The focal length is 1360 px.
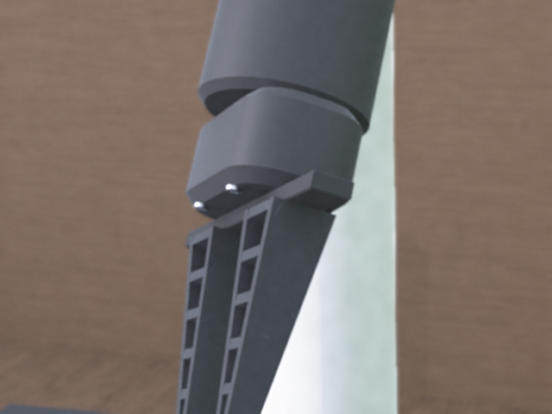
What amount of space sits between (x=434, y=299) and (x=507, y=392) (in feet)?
1.148

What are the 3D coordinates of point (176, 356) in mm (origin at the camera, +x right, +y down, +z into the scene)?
(-336, 505, 4576)

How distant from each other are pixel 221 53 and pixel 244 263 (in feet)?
0.235

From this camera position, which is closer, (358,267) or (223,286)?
(223,286)

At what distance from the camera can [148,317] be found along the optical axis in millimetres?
4598

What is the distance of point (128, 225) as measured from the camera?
456.6cm

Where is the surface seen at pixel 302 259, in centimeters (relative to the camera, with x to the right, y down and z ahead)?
(0.8, 1.6, 41.2)

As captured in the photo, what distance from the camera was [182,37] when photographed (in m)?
4.337

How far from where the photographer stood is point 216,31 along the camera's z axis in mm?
454

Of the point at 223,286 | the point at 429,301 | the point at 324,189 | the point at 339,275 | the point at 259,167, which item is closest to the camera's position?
the point at 324,189

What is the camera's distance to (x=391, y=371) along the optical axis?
750mm

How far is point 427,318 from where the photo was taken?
413.2 cm

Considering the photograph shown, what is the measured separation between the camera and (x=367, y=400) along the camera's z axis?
0.739 meters

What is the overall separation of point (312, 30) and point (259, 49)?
0.060 feet

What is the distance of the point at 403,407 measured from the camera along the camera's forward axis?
407.6cm

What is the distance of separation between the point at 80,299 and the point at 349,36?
14.258 ft

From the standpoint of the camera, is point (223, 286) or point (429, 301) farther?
point (429, 301)

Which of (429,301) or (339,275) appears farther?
(429,301)

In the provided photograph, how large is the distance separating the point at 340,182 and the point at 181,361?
0.348 feet

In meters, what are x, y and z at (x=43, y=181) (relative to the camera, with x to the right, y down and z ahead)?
(-0.804, -0.088, 4.692)

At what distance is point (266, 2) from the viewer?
0.441 meters

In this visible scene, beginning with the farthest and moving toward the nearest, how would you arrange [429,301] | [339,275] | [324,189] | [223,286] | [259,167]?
[429,301] > [339,275] > [223,286] > [259,167] > [324,189]

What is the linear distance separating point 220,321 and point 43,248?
436.3 cm
